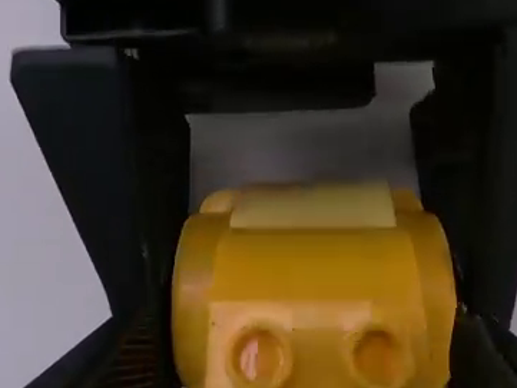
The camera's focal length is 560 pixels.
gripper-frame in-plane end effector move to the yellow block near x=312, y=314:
Right by 2 mm, up by 7 mm
